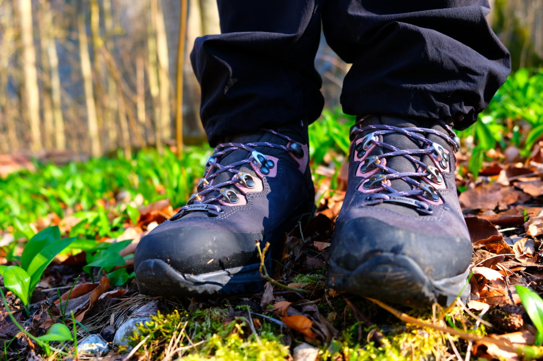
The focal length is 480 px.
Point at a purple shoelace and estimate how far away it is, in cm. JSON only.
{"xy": [229, 168], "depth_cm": 44.4}
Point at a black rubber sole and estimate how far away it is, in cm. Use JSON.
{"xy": [209, 281], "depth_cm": 36.7}
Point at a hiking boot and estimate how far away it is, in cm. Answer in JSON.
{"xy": [401, 215], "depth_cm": 34.4}
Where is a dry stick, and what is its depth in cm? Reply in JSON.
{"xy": [447, 328], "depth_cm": 30.2}
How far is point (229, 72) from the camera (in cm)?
46.9
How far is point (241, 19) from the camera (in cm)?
48.9
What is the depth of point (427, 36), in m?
0.402
